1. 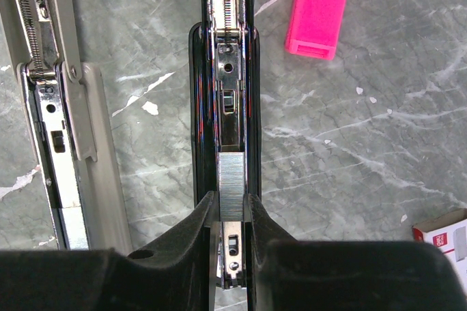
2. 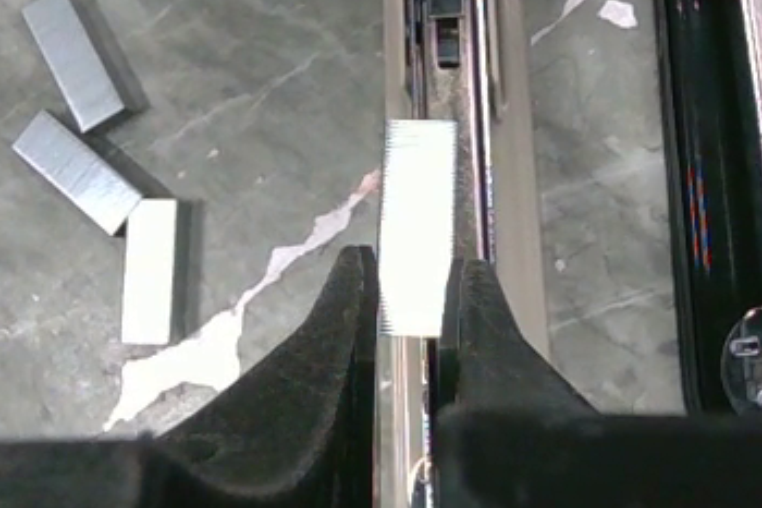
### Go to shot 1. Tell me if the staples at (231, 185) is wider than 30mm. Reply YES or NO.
NO

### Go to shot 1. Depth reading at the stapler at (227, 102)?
139mm

